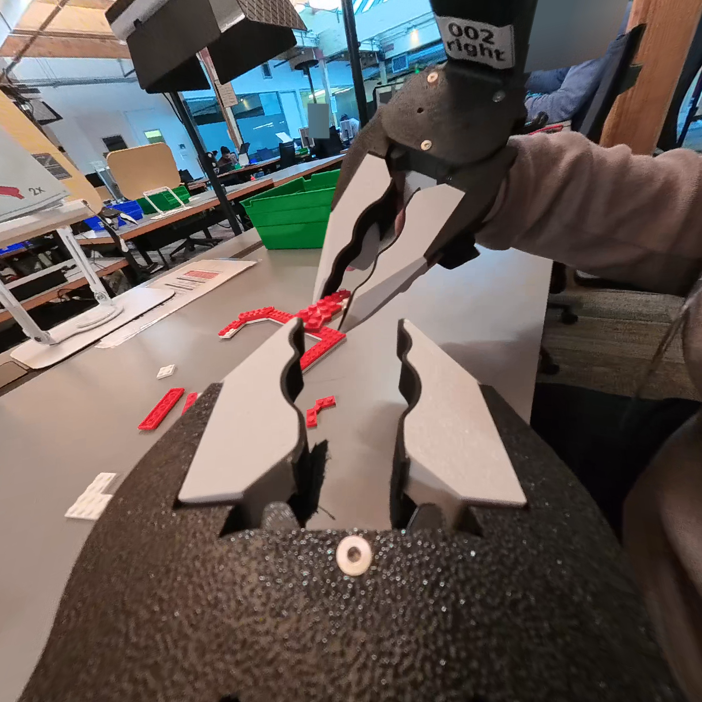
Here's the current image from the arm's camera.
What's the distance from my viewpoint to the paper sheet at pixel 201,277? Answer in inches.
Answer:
The camera is 23.0 in from the paper sheet at pixel 201,277.
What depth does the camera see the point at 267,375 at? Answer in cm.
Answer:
9.6 cm, roughly.
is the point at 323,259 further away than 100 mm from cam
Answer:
Yes.
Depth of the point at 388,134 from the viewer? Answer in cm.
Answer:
Roughly 17.3 cm from the viewpoint.
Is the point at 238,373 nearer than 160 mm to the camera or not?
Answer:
Yes.
